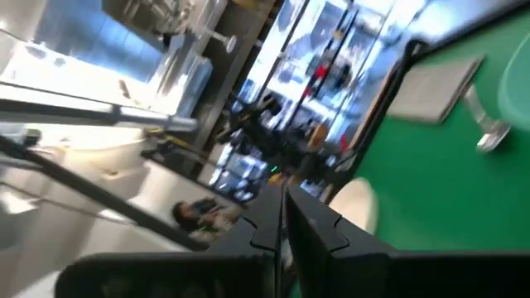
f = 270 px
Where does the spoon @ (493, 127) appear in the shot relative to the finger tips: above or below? above
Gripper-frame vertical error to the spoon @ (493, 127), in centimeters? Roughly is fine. 3 centimeters down
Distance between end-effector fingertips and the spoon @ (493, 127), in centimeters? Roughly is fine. ~31 centimeters
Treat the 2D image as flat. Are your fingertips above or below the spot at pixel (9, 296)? above
